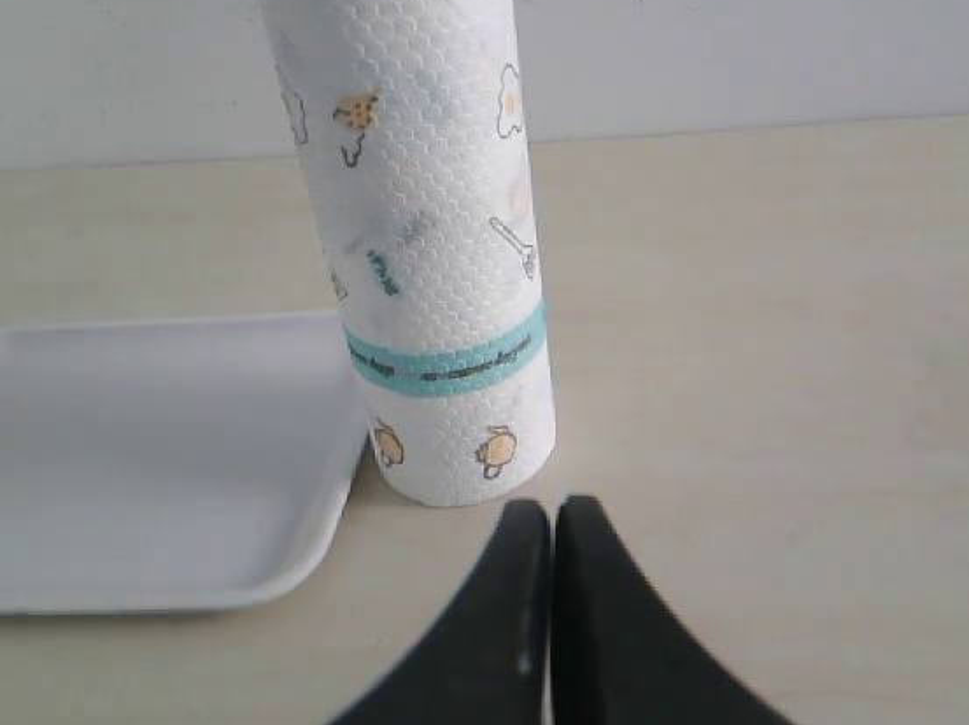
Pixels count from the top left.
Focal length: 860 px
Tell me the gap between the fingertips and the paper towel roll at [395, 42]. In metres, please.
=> Approximately 0.188 m.
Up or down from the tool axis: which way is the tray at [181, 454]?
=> Go down.
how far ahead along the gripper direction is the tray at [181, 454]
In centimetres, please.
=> Around 26.1 cm to go.
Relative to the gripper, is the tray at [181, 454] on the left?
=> yes
